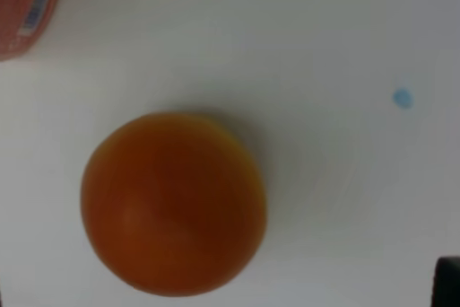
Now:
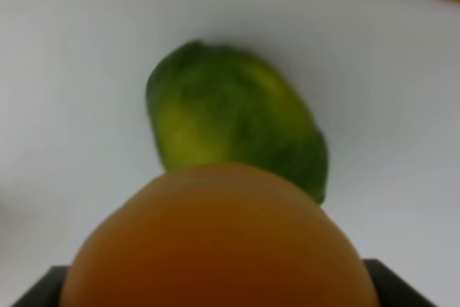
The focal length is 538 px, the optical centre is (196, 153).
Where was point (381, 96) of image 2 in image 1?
out of view
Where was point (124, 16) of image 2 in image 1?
out of view
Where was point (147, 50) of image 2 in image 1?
out of view
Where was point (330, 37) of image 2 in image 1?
out of view
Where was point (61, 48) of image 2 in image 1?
out of view
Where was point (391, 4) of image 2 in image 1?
out of view
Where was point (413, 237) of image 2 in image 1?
out of view
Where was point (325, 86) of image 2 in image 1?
out of view
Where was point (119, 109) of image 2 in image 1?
out of view
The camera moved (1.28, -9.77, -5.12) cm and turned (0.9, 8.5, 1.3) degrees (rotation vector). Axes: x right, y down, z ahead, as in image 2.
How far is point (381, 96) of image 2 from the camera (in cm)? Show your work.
In image 1: out of view, so can't triangulate
Depth: about 25.0 cm
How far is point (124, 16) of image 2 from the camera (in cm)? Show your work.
In image 1: out of view, so can't triangulate
Depth: about 23.6 cm
